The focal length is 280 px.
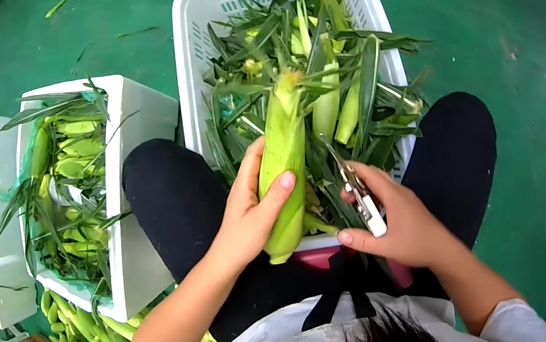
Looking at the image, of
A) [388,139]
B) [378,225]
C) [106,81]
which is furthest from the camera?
[106,81]

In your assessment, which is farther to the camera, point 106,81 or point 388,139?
point 106,81

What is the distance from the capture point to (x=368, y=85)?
0.426 meters

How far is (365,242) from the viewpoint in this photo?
25.9 centimetres

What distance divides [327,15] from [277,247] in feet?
1.617

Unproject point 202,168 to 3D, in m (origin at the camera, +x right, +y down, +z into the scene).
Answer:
(-0.120, -0.003, 0.461)

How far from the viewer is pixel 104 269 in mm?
512

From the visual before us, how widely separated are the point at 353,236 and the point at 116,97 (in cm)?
53.1

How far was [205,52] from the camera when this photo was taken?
0.598 m

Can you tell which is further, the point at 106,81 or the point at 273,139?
the point at 106,81

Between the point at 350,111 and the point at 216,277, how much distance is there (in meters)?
0.328

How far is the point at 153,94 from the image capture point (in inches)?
23.78

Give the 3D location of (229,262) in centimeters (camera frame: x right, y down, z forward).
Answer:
(-4.4, 9.7, 27.7)

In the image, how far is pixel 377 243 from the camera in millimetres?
255

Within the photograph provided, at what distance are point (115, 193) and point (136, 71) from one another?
0.516 metres

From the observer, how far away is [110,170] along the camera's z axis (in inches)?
20.34

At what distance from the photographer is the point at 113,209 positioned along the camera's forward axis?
1.709ft

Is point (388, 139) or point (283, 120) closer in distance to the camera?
point (283, 120)

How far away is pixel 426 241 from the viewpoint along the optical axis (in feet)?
0.810

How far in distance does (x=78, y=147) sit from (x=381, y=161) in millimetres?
731

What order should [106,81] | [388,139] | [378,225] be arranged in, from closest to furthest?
[378,225]
[388,139]
[106,81]

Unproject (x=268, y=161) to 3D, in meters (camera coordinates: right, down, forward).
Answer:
(-0.005, -0.009, 0.279)

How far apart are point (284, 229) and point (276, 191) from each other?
0.063 meters
